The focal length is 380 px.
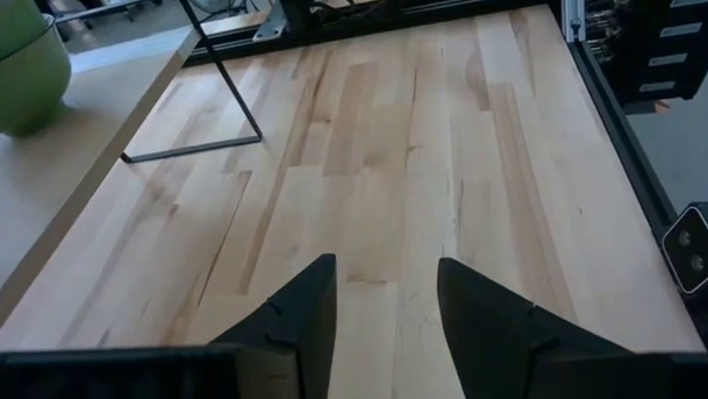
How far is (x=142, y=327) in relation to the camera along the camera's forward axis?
12.88 inches

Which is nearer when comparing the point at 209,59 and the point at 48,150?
the point at 48,150

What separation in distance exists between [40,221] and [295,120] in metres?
0.30

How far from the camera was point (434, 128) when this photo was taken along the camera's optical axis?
0.41m

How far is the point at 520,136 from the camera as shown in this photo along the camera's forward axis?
0.37 m

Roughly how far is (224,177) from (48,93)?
0.19 meters

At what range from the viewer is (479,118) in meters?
0.40

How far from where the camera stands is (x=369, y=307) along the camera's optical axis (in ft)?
0.95

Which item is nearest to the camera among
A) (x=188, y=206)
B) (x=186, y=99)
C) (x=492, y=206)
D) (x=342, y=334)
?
(x=342, y=334)

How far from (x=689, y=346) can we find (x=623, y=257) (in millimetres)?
65

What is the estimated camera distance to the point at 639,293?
0.816 ft

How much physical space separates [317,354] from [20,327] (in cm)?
43.4

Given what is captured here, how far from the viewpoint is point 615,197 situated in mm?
300

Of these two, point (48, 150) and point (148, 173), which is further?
point (148, 173)

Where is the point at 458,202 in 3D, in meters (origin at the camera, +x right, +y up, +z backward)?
(0.093, -0.003, -0.334)

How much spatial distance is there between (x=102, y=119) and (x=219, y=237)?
0.15 m

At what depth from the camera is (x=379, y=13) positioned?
55.9 cm

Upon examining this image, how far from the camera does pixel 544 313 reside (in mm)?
71

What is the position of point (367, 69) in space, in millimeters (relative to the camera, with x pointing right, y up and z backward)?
(19, 176, -512)

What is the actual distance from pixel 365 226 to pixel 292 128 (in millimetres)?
188

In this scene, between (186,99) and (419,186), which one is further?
(186,99)

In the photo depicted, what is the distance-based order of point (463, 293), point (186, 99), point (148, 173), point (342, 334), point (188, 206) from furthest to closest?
point (186, 99), point (148, 173), point (188, 206), point (342, 334), point (463, 293)

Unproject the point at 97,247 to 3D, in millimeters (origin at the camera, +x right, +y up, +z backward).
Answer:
(-282, -52, -410)
